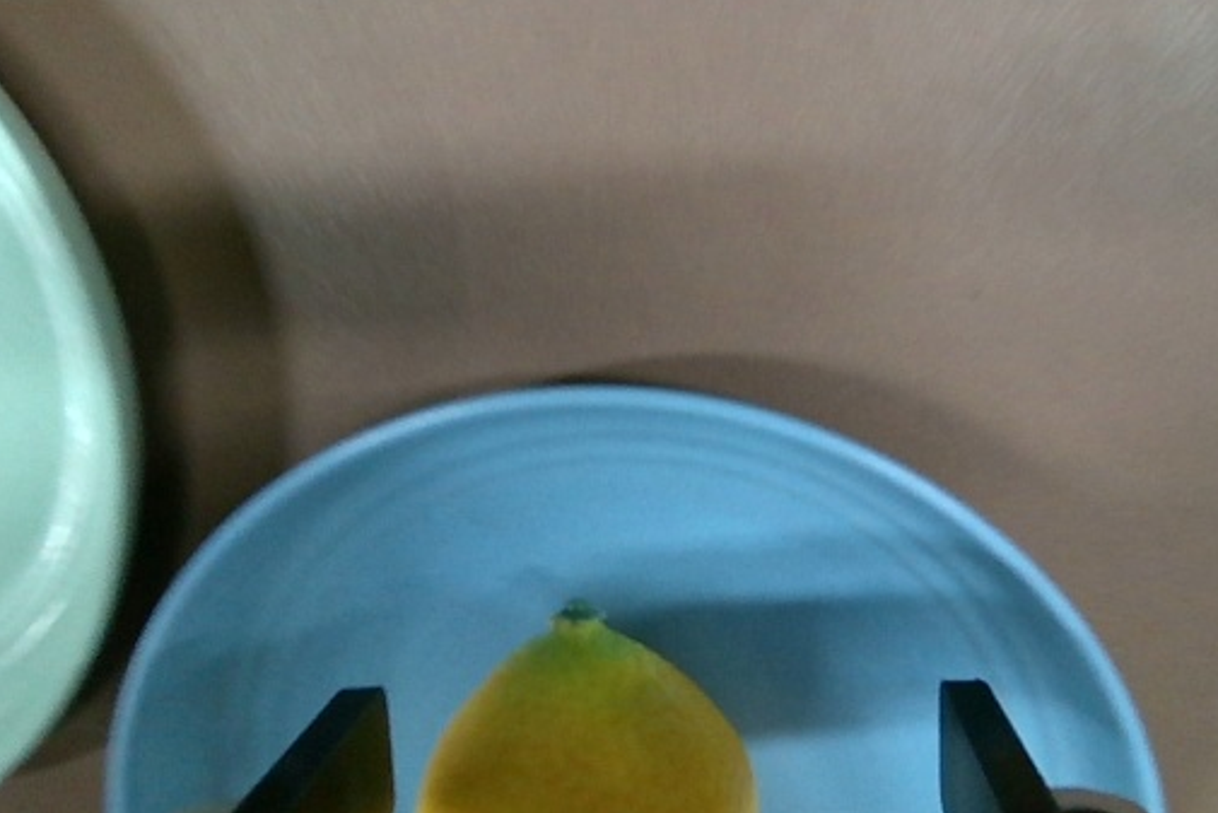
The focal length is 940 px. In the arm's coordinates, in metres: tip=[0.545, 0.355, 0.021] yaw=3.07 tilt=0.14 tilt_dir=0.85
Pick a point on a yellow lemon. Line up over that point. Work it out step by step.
Yellow lemon: at (592, 785)
Spot straight below the gripper: (667, 695)
Error right in the picture ≈ -0.007 m
Error up in the picture ≈ 0.002 m
Picture right, in the arm's axes = (cos(yaw), sin(yaw)) = (cos(3.07), sin(3.07)) = (-0.997, 0.072)
Picture up, in the arm's axes = (-sin(yaw), cos(yaw)) = (-0.072, -0.997)
Move = error right × picture right + error up × picture up = -0.007 × (-0.997, 0.072) + 0.002 × (-0.072, -0.997) = (0.007, -0.002) m
Target = tip + move = (0.545, 0.355) + (0.007, -0.002) = (0.552, 0.353) m
Distance to move = √(0.007² + (-0.002)²) = 0.007 m
Lined up to begin with (within 0.02 m)? 0.007 < 0.02, so yes
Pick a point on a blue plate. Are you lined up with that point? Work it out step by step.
Blue plate: at (917, 570)
Spot straight below the gripper: (667, 695)
Error right in the picture ≈ 0.044 m
Error up in the picture ≈ 0.020 m
Picture right, in the arm's axes = (cos(yaw), sin(yaw)) = (cos(3.07), sin(3.07)) = (-0.997, 0.072)
Picture up, in the arm's axes = (-sin(yaw), cos(yaw)) = (-0.072, -0.997)
Move = error right × picture right + error up × picture up = 0.044 × (-0.997, 0.072) + 0.020 × (-0.072, -0.997) = (-0.045, -0.017) m
Target = tip + move = (0.545, 0.355) + (-0.045, -0.017) = (0.500, 0.338) m
Distance to move = √((-0.045)² + (-0.017)²) = 0.048 m
Lined up (within 0.02 m)? 0.048 ≥ 0.02, so no
